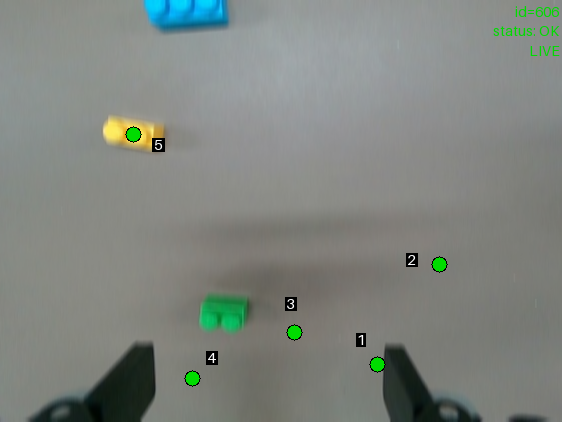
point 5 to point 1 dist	491 millimeters.
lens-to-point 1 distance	605 millimeters.
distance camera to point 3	602 millimeters.
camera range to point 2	567 millimeters.
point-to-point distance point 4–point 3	183 millimeters.
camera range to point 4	629 millimeters.
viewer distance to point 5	508 millimeters.
